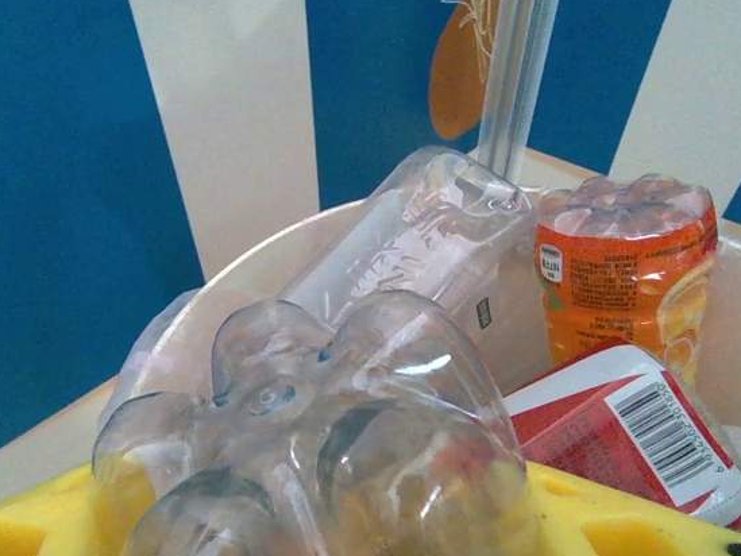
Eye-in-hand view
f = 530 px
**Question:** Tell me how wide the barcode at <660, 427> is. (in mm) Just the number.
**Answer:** 18

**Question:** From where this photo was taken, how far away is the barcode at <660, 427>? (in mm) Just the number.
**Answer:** 157

